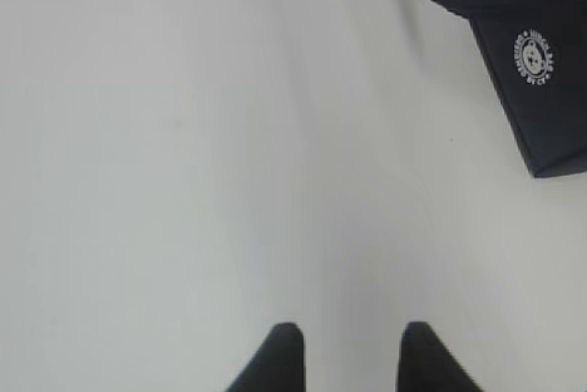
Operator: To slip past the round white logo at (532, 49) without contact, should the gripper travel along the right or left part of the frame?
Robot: left
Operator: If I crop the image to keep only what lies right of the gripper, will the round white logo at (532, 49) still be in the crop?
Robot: yes
